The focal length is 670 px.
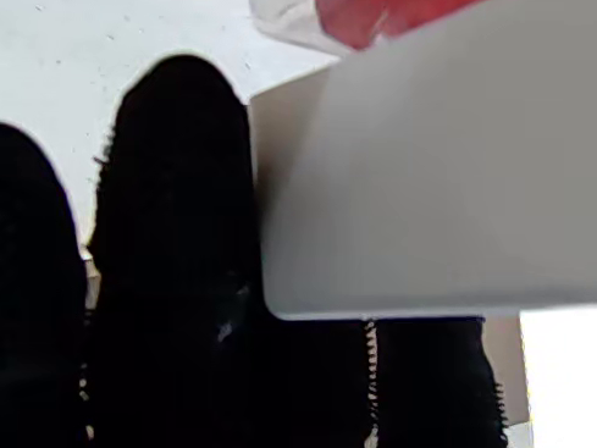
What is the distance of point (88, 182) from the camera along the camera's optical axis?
665 mm

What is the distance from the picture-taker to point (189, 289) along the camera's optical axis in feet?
0.265

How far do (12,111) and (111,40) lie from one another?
0.156 metres

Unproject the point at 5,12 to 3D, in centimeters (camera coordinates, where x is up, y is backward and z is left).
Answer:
(19.6, -63.7, 27.3)

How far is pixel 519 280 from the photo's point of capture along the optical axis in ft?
0.221

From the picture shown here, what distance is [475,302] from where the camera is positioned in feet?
0.233

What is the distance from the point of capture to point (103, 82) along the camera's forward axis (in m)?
0.708

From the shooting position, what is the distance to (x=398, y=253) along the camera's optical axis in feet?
0.251

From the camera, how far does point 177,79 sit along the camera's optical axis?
86 millimetres

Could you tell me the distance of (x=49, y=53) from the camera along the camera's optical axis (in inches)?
26.16

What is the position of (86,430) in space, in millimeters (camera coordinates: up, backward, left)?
(-25, -78, 25)

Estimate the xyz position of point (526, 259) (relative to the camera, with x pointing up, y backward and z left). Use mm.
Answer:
(-4, -67, -23)

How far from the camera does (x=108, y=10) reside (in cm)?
73.2
